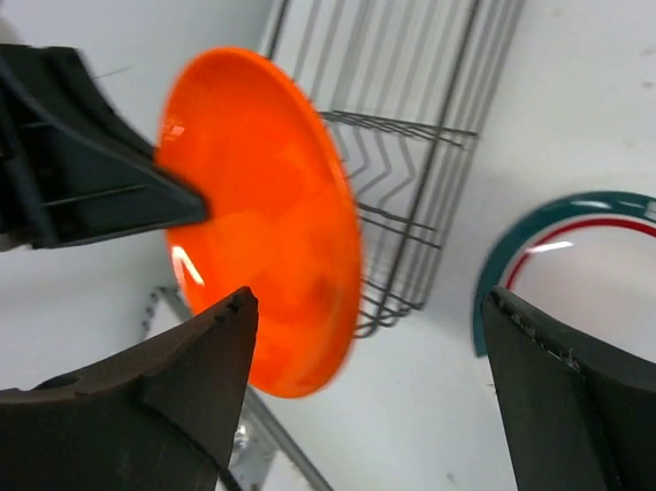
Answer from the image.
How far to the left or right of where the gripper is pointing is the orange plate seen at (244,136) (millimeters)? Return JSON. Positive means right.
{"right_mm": -50}
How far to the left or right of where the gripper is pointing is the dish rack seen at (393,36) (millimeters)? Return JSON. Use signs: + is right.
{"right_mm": 31}
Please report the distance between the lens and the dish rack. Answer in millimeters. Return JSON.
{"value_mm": 493}
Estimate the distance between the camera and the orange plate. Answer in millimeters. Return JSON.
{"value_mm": 195}
